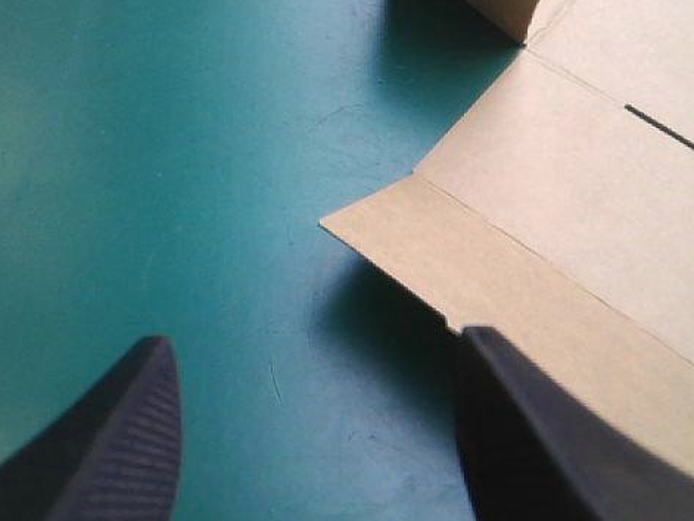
point [330, 429] depth value: 12.3 in
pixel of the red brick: not in view
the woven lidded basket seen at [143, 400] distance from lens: not in view
point [44, 505] to point [351, 371] dist: 9.9 in
